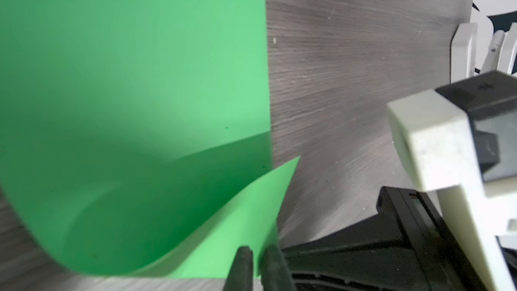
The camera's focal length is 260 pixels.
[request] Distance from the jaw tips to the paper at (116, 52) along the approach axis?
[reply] 2.0 centimetres
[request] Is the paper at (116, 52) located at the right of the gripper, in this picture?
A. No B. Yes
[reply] A
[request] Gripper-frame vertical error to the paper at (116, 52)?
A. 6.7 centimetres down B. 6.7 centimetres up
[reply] B
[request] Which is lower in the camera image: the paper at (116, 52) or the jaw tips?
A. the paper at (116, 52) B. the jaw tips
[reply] B
